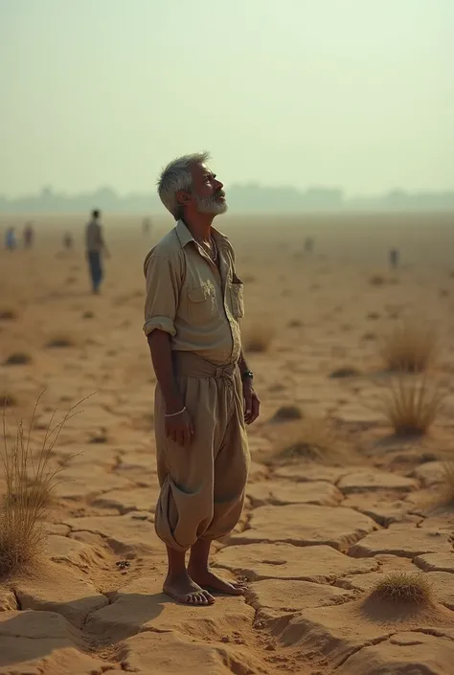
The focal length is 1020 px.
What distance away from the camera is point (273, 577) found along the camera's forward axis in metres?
4.64

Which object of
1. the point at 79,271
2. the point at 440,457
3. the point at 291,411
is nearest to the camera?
the point at 440,457

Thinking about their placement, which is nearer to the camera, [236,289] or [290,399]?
[236,289]

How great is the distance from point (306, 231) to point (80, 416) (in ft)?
237

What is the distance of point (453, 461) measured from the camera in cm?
669

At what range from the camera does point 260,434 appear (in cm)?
784

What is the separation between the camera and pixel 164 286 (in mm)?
3957

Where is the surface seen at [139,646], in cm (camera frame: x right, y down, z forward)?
(-32, 114, 374)

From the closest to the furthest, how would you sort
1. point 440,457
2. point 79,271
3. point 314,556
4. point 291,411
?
point 314,556
point 440,457
point 291,411
point 79,271

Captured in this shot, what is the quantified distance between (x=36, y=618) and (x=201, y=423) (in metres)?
1.00

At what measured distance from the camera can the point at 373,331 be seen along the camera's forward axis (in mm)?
13961

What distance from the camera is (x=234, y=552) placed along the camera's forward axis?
5098 millimetres

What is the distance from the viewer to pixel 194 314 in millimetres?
4047

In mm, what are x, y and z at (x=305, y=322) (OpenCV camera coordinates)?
(1191, -234, 15531)

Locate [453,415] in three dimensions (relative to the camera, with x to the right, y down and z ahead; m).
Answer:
(1.85, 0.63, 8.30)

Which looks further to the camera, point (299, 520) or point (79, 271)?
point (79, 271)

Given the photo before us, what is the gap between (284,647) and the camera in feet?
12.7

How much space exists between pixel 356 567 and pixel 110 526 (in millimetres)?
1468

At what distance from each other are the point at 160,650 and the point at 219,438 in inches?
34.7

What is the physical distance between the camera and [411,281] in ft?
76.5

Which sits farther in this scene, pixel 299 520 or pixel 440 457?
pixel 440 457

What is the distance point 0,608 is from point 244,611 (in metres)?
0.99

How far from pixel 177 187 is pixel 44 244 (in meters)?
50.9
